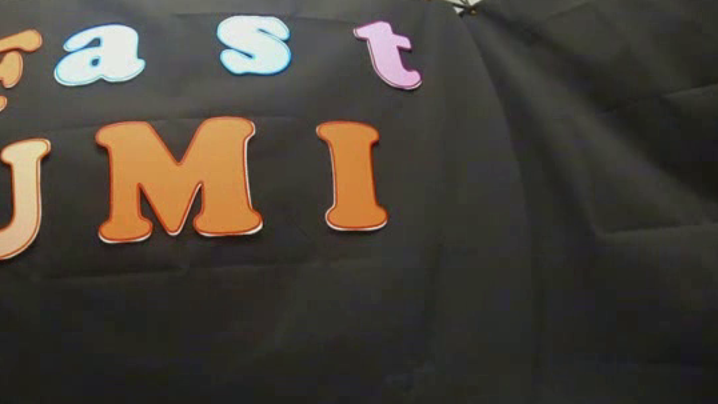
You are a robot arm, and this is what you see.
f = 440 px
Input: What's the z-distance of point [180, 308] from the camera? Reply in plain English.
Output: Relative to the camera, point [180, 308] sits at a depth of 93.3 cm.
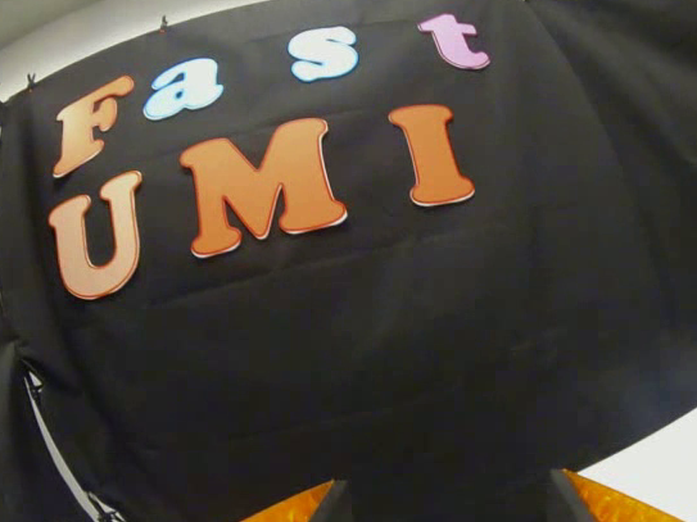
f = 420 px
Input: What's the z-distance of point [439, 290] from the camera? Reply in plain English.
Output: Relative to the camera, point [439, 290] sits at a depth of 98.8 cm.
